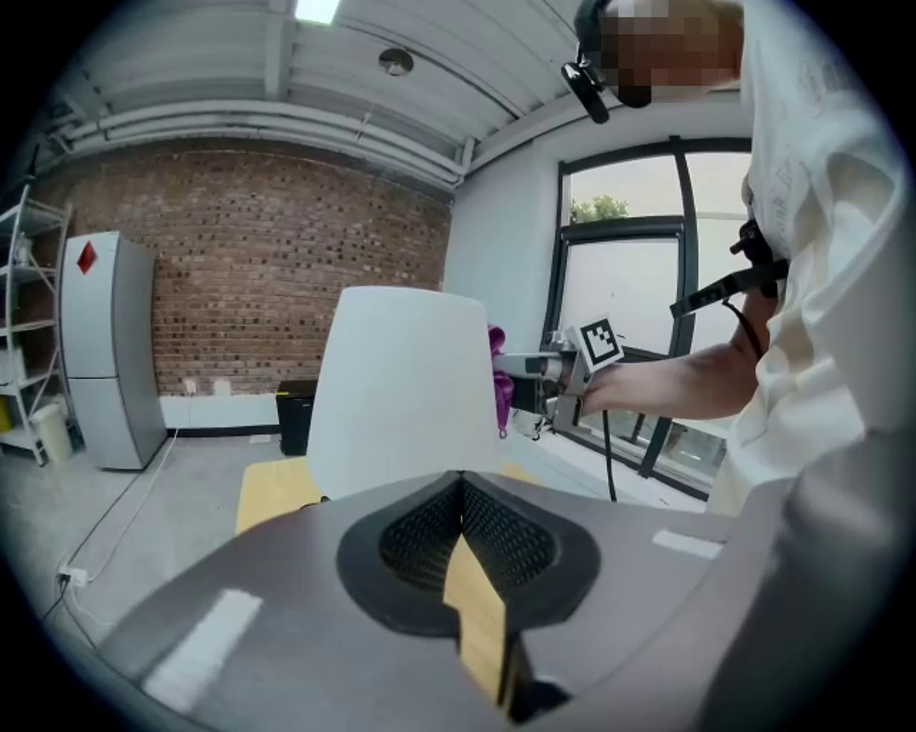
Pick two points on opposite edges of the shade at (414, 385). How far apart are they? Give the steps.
Physical span: about 15.5 cm
Opposite edges: (317, 395), (491, 378)
Span in pixels = sqrt((491 - 317)^2 + (395 - 378)^2) = 175 px
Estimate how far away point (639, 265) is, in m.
1.051
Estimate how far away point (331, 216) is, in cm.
145.3
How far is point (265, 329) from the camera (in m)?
1.374
